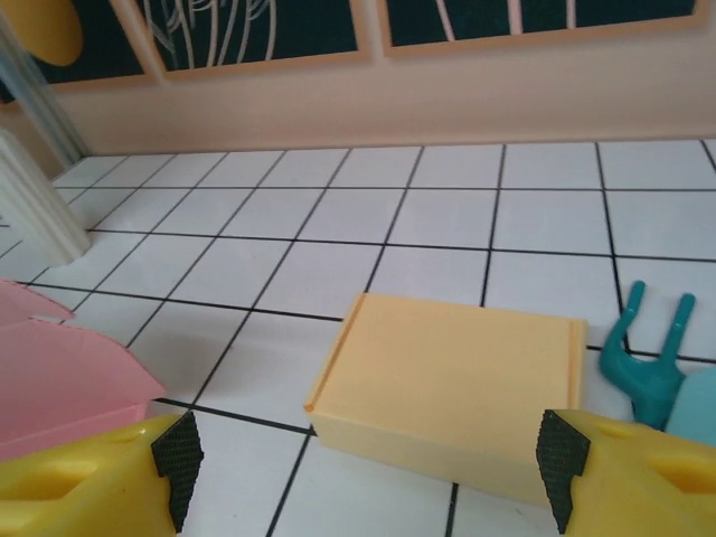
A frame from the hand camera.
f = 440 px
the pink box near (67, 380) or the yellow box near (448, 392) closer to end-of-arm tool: the yellow box
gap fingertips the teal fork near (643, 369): 26 cm
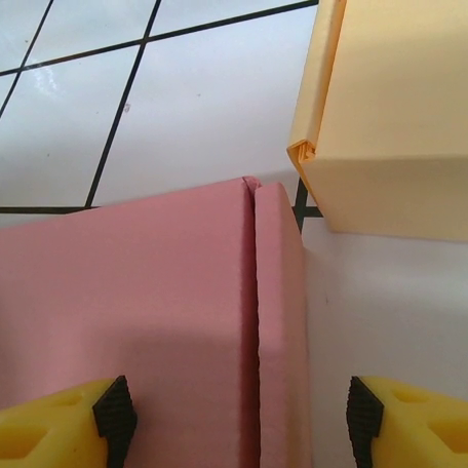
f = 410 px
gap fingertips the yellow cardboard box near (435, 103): 8 cm
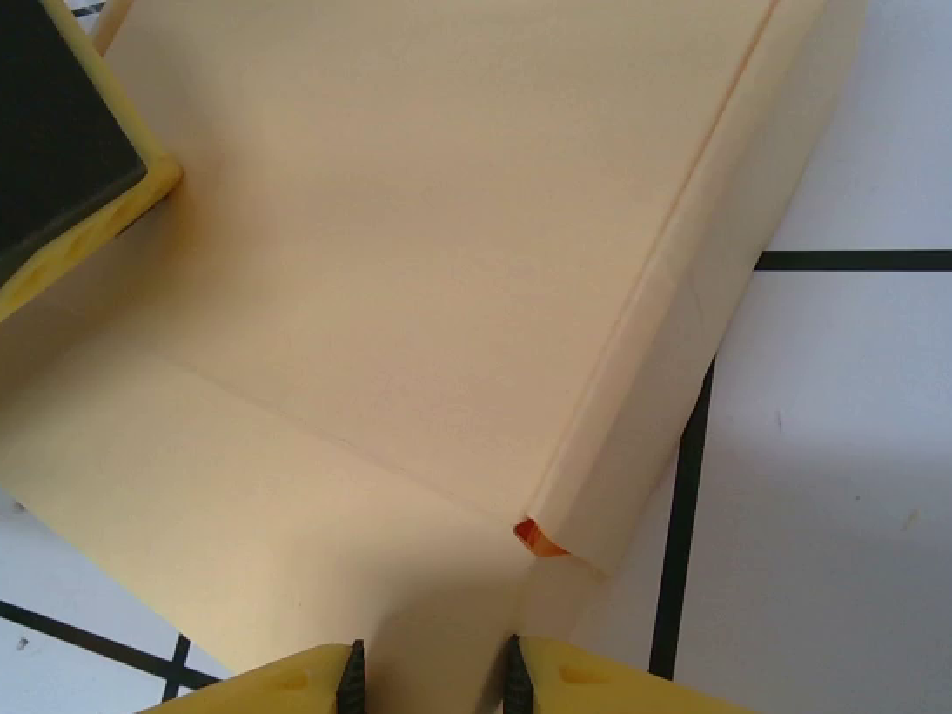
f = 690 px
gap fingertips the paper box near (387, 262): 6 cm
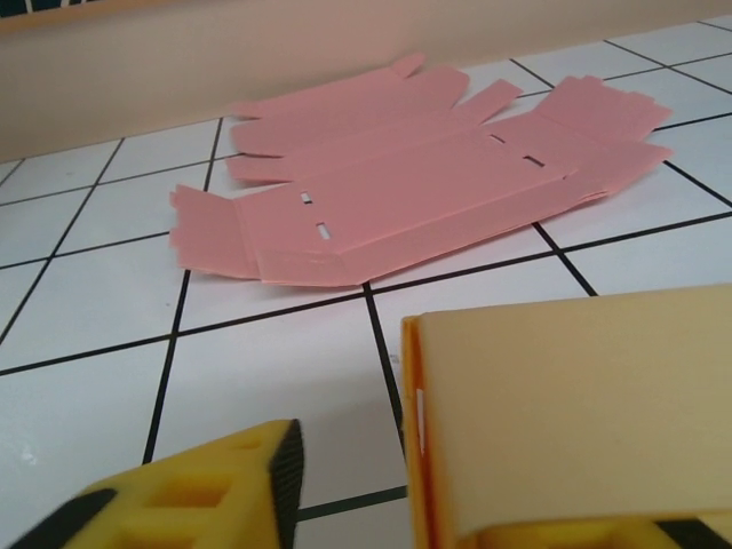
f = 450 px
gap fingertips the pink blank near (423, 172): 24 cm
